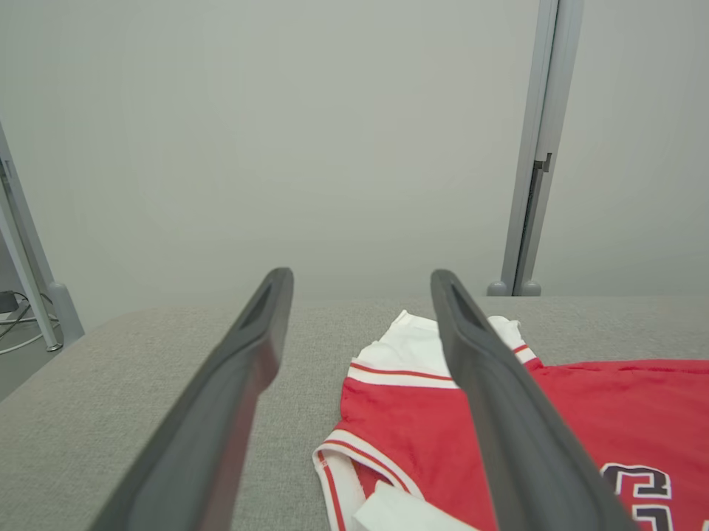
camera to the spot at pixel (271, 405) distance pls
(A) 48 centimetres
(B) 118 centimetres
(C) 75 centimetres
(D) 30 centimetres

D

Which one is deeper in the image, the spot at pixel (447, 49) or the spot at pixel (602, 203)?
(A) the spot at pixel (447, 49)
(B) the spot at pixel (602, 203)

B

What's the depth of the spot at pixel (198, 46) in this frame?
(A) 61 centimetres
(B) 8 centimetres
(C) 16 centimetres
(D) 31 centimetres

A

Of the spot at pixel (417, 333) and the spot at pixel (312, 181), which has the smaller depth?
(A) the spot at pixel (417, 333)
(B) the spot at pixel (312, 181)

A

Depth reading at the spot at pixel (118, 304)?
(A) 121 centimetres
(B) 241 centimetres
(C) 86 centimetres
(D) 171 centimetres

C

